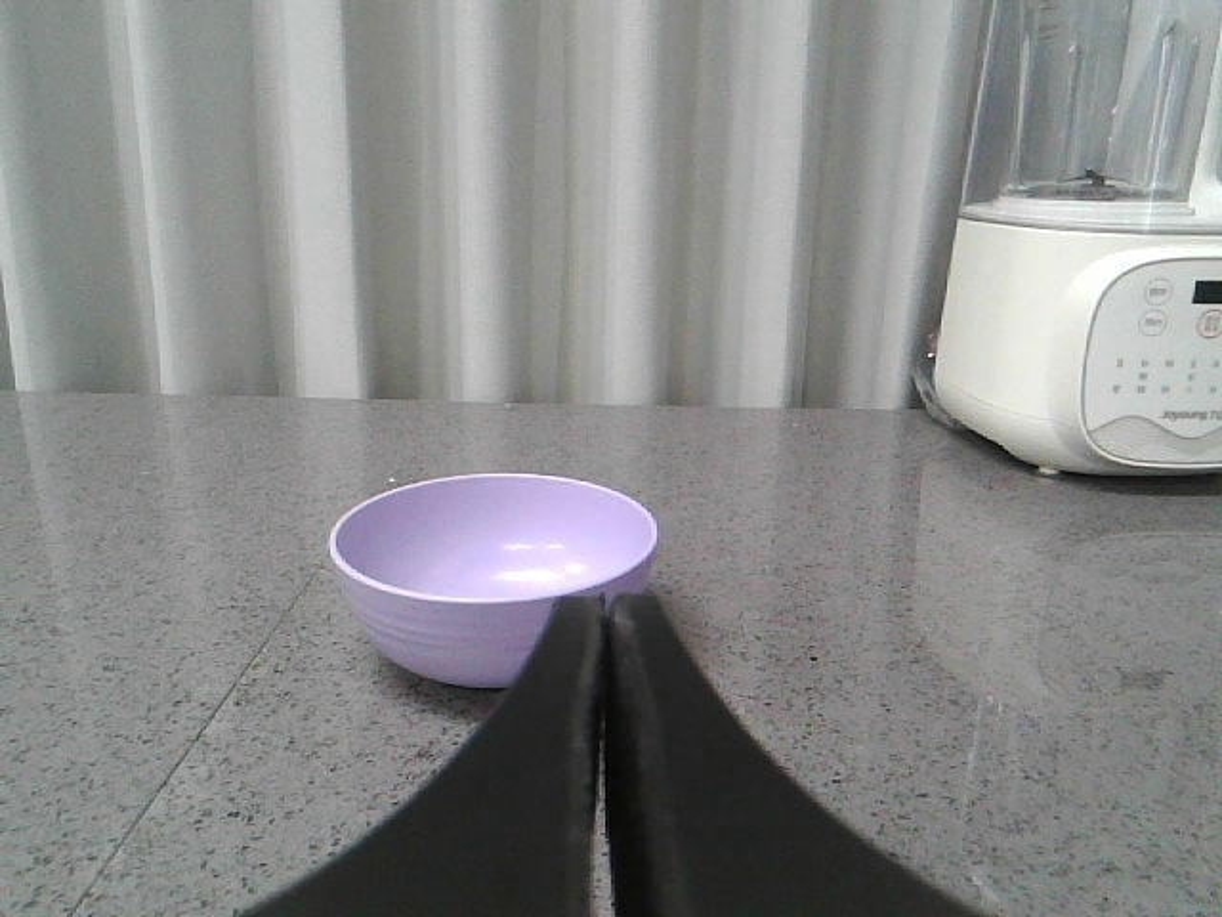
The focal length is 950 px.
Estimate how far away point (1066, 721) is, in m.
0.365
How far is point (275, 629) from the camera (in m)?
0.422
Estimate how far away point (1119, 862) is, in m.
0.292
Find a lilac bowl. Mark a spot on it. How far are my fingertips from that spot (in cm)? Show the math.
Where the fingertips would meet: pixel (609, 665), depth ≈ 12.0 cm
Lilac bowl: pixel (455, 564), depth ≈ 43.2 cm
Forward = object depth − fingertip depth = 43.2 − 12.0 = 31.2 cm
Right of the fingertips ≈ -7.0 cm
Down from the fingertips ≈ 3.2 cm
Distance = √(forward² + right² + down²) = √(31.2² + (-7.0)² + 3.2²) = 32.1 cm
